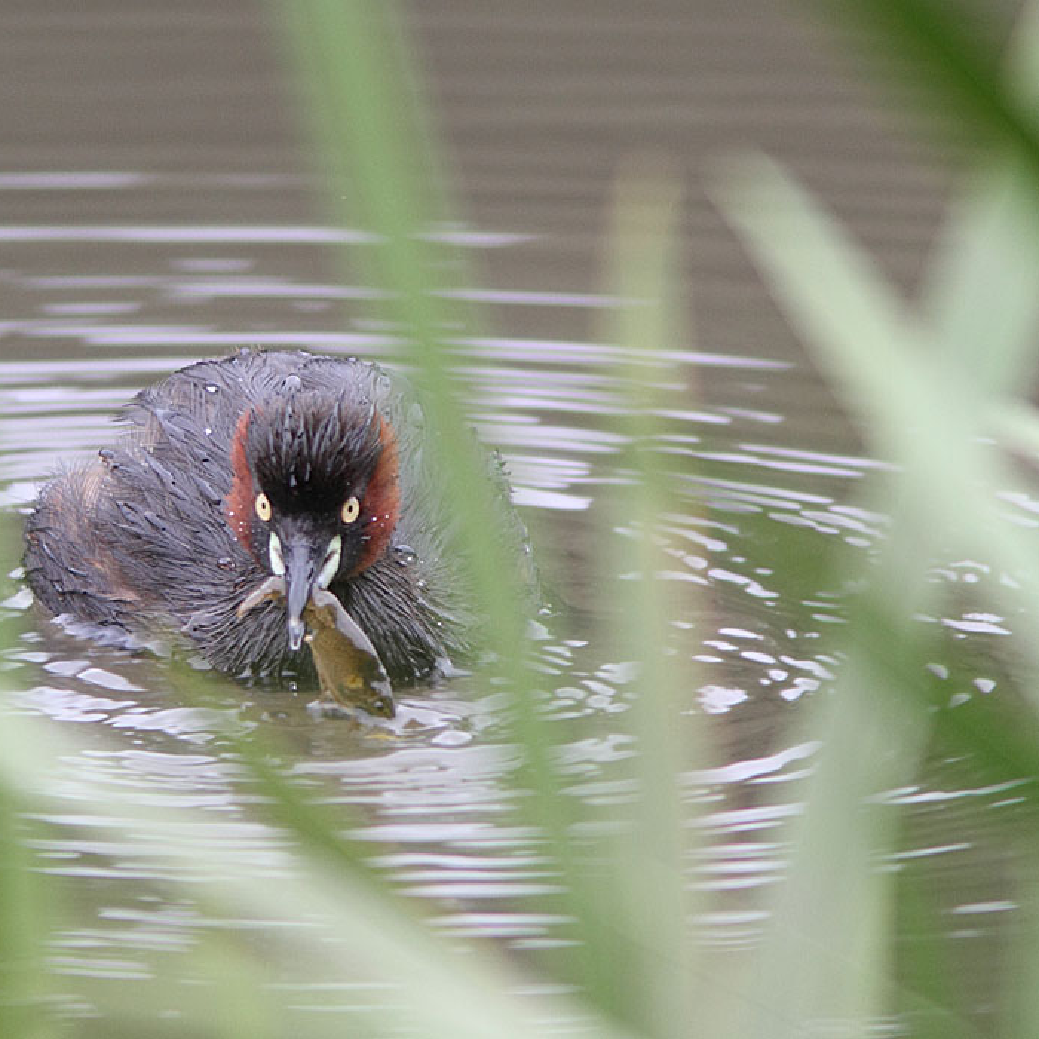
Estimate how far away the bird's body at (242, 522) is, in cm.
626.2
